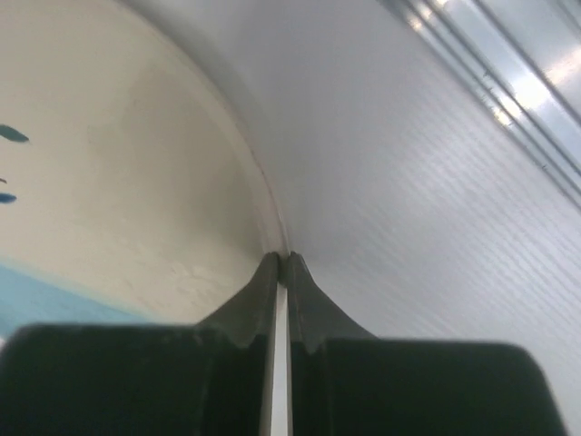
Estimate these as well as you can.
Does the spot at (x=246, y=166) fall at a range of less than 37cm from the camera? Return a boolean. True
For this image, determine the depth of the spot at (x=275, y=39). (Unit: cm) 12.3cm.
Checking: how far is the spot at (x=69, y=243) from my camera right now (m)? 0.173m.
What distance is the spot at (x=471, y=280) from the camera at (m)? 0.158m.
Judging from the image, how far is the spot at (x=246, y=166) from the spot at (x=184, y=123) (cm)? 3.1cm.
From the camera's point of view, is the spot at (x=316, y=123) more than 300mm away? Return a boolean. False
